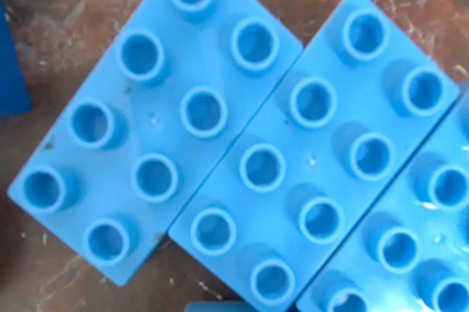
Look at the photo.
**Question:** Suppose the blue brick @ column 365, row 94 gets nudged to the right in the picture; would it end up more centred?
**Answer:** no

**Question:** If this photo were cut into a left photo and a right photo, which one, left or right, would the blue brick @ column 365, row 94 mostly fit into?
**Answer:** right

